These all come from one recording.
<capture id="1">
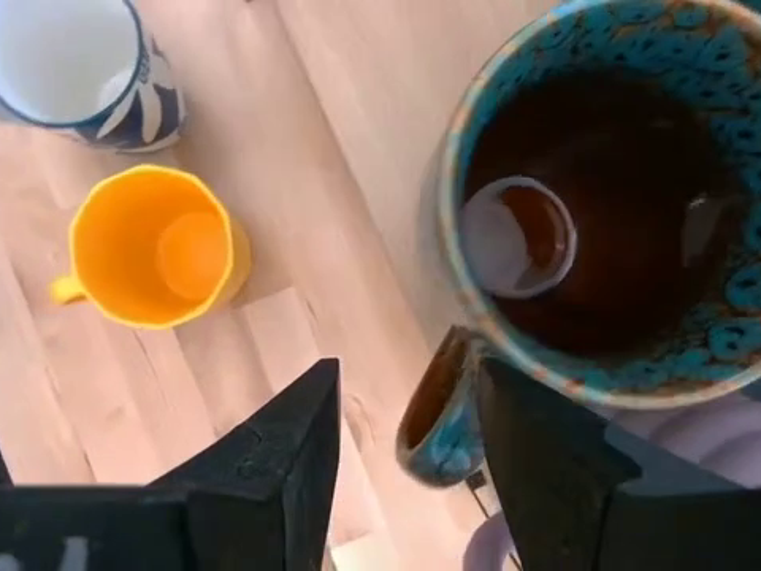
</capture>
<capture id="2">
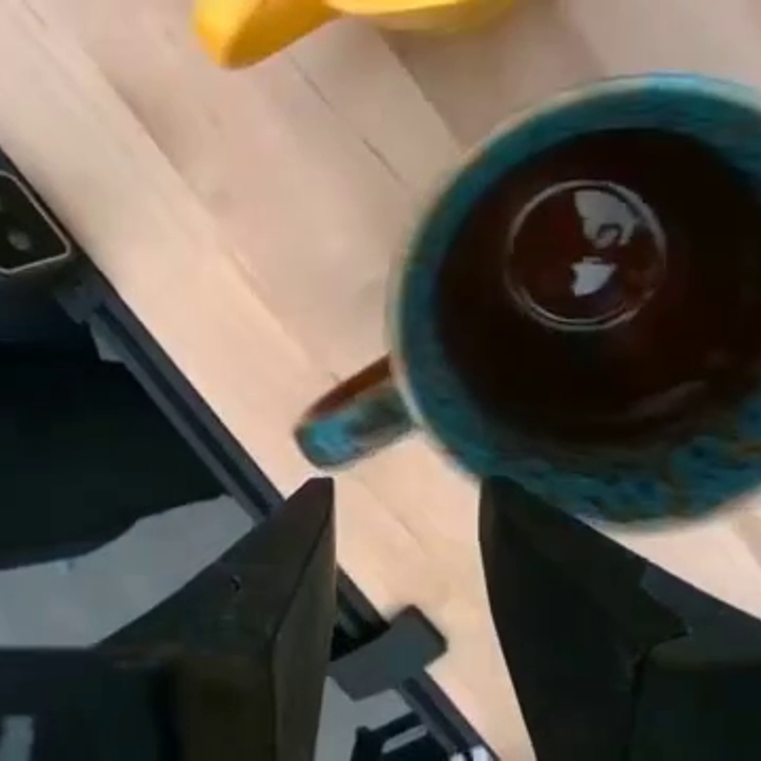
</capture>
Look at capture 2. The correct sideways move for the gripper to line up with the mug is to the right.
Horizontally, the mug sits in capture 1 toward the left.
